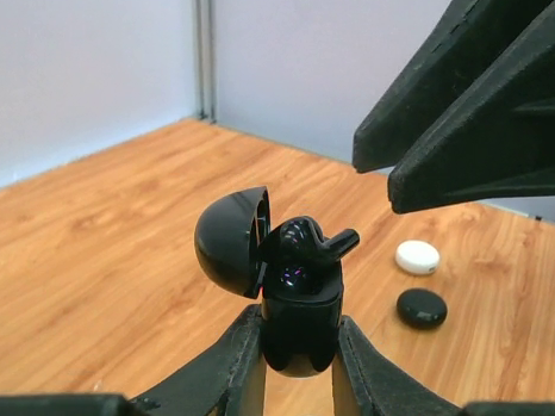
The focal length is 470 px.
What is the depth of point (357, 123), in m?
0.816
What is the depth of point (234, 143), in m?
0.789
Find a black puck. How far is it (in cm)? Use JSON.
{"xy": [422, 309], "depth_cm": 44.2}
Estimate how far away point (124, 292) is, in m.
0.456
